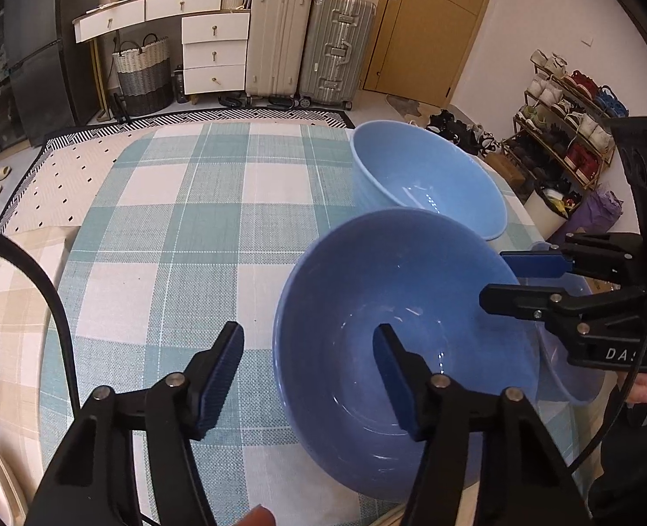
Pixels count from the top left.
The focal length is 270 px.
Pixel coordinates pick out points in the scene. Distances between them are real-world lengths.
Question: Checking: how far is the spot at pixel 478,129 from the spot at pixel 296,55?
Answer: 1.74 m

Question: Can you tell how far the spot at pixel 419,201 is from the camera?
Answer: 0.34 m

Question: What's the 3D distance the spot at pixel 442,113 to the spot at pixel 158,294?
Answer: 2.59 m

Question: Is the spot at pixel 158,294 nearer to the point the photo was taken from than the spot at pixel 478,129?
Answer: Yes

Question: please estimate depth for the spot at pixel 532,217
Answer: 1.23 m

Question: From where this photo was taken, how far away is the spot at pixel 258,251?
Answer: 0.28 m

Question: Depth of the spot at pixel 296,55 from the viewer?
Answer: 1.35 m

